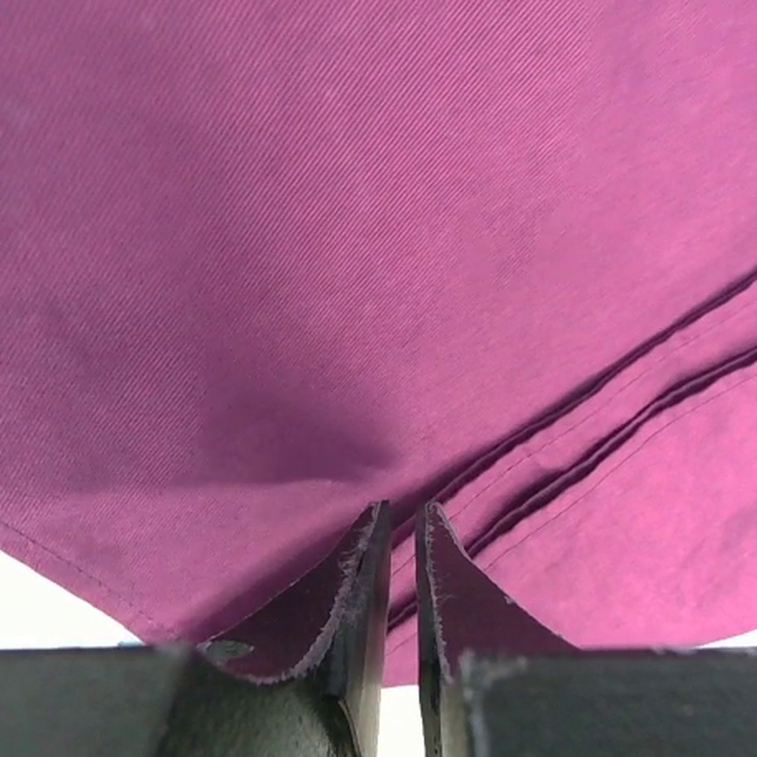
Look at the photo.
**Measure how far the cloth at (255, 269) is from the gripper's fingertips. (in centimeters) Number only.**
6.3

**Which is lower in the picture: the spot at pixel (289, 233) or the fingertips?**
the fingertips

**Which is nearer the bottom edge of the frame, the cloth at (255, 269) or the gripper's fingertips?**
the gripper's fingertips

